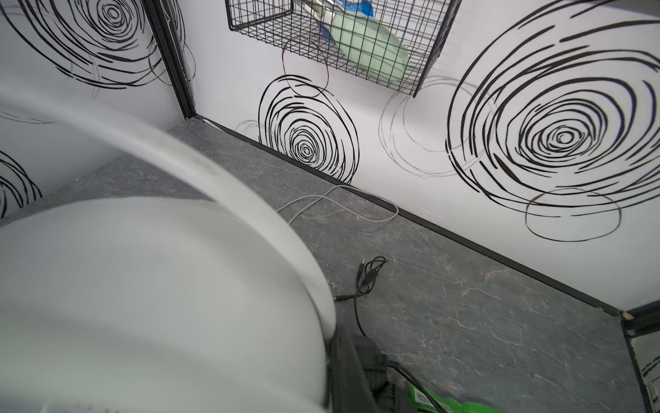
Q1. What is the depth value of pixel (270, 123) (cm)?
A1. 64.8 cm

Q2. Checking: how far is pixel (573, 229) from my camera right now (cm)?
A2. 41.7 cm

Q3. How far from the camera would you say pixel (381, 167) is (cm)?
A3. 54.9 cm

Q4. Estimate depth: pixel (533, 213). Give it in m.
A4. 0.437 m

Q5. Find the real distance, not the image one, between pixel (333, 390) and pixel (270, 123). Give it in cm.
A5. 66.0 cm

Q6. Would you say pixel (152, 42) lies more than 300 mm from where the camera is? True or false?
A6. True

